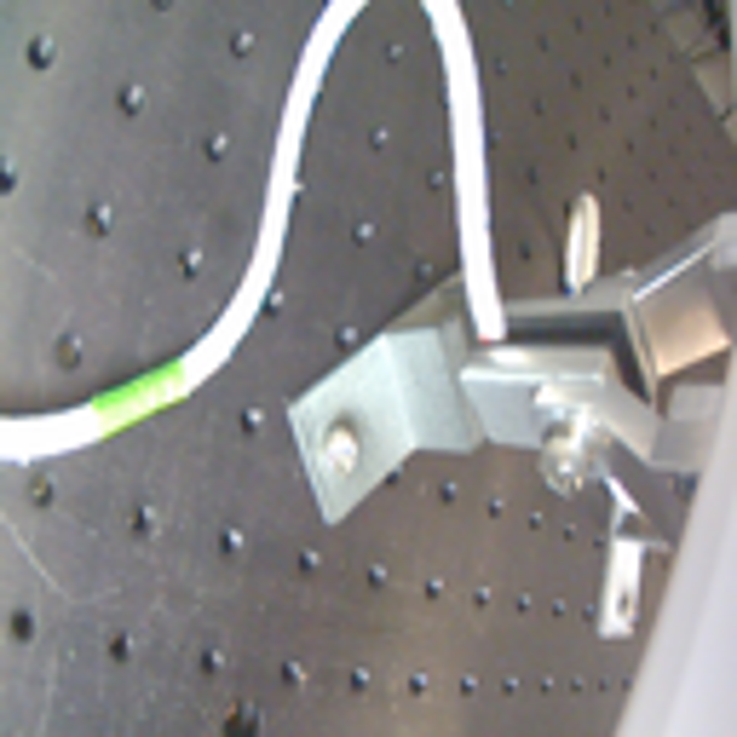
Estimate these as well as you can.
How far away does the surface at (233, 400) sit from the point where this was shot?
15.6 cm

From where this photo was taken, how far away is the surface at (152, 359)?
14.3 cm

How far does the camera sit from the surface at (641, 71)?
29.2 cm

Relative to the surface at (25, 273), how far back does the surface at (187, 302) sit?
2.4 cm

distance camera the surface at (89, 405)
13.1 cm

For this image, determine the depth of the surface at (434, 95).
20.0 cm

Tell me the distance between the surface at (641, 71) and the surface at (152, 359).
27.6 cm

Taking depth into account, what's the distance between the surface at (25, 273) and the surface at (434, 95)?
13.7 cm

